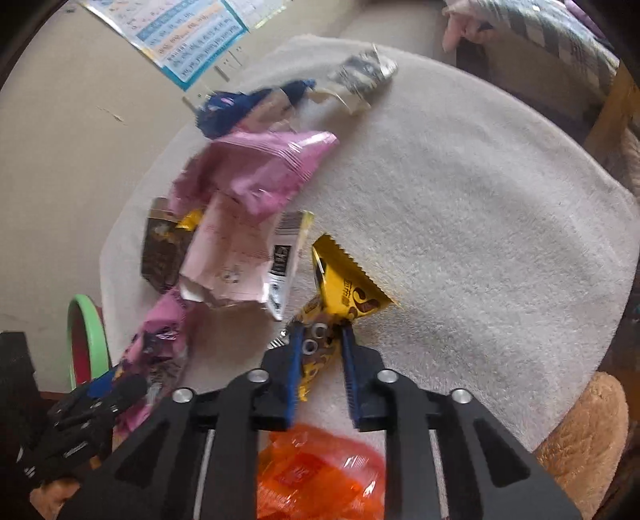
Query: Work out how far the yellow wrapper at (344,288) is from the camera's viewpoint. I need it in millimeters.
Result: 115mm
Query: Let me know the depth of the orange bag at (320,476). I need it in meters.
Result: 0.101m
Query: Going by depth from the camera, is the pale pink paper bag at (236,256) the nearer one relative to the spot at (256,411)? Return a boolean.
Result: false
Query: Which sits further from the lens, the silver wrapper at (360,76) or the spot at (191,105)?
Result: the spot at (191,105)
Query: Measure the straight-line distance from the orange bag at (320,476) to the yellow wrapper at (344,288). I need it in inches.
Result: 4.2in
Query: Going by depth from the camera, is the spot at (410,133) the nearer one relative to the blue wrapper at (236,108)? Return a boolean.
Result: true
